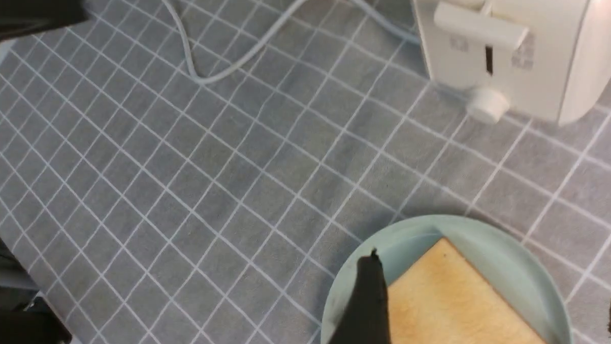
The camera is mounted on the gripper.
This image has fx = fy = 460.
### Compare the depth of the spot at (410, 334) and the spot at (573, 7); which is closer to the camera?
the spot at (573, 7)

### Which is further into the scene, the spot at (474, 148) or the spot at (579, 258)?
the spot at (474, 148)

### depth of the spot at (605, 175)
35.4 cm

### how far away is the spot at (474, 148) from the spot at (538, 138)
5.1 cm

